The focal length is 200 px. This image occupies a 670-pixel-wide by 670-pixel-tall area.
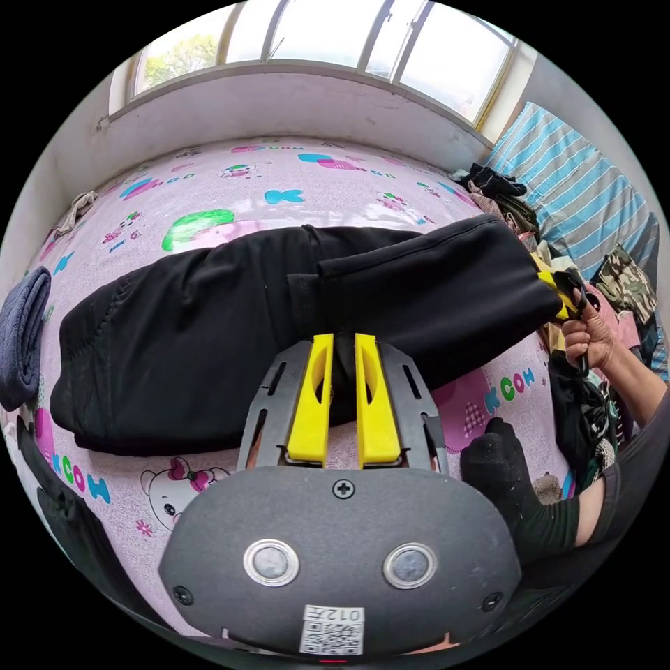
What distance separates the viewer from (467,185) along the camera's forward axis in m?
0.94

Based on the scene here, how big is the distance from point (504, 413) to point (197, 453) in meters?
0.46

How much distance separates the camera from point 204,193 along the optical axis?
37.2 cm

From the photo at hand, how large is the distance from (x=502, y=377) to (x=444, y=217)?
570 mm

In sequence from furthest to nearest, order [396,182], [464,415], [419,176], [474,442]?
1. [419,176]
2. [396,182]
3. [464,415]
4. [474,442]

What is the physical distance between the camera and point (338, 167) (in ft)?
1.88

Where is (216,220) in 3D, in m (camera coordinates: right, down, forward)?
(-0.255, -0.253, 0.322)

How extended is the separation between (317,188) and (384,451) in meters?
0.61

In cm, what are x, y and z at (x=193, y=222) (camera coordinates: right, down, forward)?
(-30.9, -25.4, 31.1)

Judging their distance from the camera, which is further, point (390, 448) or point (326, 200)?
point (326, 200)

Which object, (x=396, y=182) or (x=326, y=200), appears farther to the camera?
(x=396, y=182)

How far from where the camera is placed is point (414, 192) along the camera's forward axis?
600mm

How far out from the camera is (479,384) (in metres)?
0.27

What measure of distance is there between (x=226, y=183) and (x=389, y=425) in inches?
27.12

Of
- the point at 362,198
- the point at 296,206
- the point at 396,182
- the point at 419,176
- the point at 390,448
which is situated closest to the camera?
the point at 390,448

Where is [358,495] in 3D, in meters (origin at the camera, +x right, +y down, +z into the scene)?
(0.007, 0.050, 0.050)

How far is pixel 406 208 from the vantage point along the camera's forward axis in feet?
1.64

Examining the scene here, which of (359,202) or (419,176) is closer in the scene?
(359,202)

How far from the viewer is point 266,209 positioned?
1.193 feet

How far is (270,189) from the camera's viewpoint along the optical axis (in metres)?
0.41

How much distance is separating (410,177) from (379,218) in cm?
62.2

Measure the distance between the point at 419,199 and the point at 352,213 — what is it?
0.39 m

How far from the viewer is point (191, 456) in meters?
0.15
